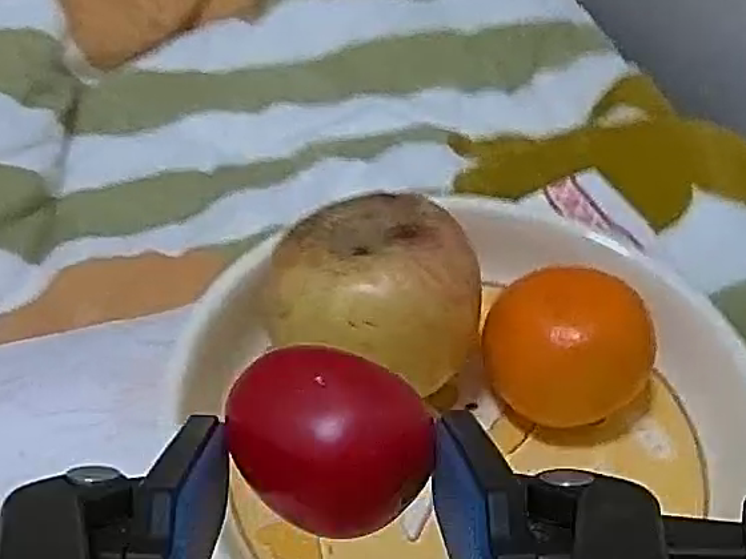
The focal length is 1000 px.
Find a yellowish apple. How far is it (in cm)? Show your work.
Location: (374, 298)
Edges: (274, 246), (479, 321)
Size in the image = sqrt((479 - 274)^2 + (321 - 246)^2) = 218 px
True size: about 7.0 cm
Distance from the camera = focal length * true size / size in the image = 1000 * 7.0 / 218 = 32.1 cm
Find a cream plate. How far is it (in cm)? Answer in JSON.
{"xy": [742, 418], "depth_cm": 31.4}
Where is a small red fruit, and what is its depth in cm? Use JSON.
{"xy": [329, 438], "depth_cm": 13.8}
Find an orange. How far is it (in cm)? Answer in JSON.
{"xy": [568, 345], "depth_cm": 31.5}
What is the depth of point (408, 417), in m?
0.142
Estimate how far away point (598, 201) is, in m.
0.448
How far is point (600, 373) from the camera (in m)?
0.314
